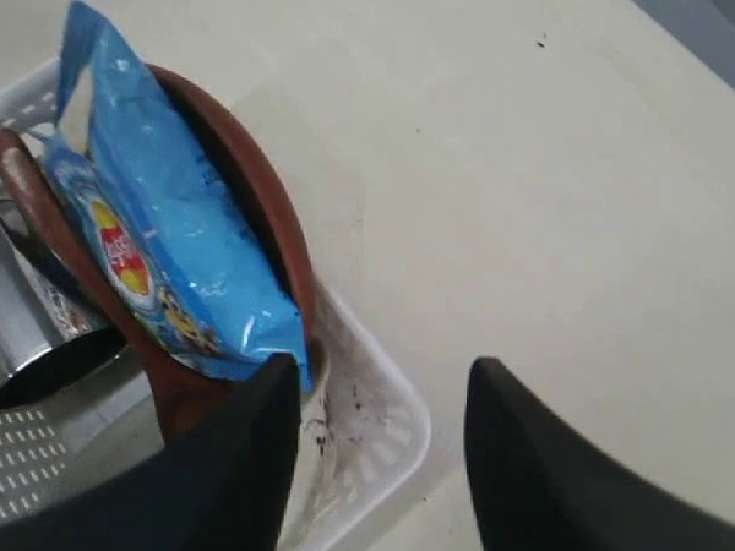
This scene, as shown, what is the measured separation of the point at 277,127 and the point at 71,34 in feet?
0.539

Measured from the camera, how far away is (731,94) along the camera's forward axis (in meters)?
0.338

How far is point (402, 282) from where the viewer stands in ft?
1.040

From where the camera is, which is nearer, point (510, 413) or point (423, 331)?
point (510, 413)

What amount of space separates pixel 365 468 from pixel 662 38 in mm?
290

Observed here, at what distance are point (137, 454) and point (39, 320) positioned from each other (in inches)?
3.22

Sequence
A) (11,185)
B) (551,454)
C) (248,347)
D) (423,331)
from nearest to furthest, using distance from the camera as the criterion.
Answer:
(551,454)
(248,347)
(11,185)
(423,331)

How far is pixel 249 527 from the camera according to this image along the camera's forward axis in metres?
0.082

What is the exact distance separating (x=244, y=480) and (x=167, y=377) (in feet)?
0.671

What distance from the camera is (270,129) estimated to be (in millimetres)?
336

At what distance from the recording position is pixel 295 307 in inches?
7.97

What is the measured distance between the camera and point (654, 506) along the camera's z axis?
0.227 feet

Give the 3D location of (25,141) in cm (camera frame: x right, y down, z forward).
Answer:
(-14.9, -5.9, 26.3)

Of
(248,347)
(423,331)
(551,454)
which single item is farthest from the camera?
(423,331)

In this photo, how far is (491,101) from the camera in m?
0.339

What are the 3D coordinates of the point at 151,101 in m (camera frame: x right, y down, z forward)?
(-0.065, -0.053, 0.181)

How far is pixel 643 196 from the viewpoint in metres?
0.326

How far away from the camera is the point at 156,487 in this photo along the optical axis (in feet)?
0.229

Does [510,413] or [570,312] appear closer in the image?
[510,413]

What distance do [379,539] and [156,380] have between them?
5.00 inches

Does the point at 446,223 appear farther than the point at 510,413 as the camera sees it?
Yes

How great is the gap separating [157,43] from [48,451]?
0.226m

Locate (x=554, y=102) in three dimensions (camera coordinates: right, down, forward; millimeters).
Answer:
(105, -98, 338)
